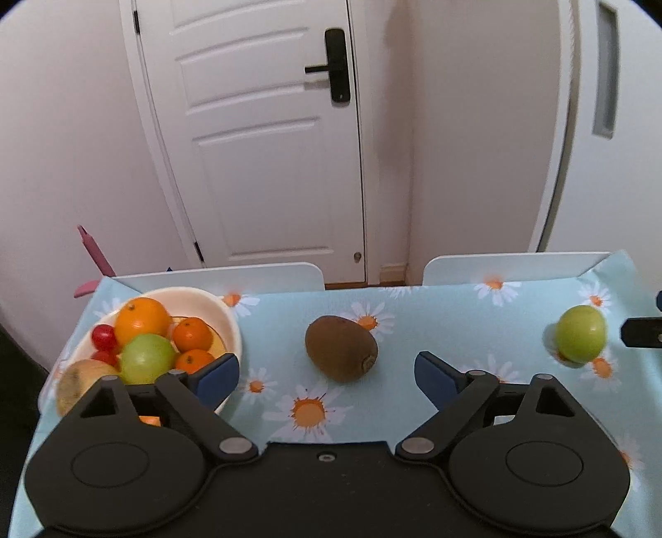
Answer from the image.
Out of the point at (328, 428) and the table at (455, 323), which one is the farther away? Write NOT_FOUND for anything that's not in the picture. table at (455, 323)
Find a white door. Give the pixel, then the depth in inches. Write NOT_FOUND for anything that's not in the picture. (265, 136), 40.0 inches
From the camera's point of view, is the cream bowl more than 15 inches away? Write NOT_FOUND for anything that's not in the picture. No
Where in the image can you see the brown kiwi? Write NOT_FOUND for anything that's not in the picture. (341, 349)
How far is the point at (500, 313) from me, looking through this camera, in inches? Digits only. 11.0
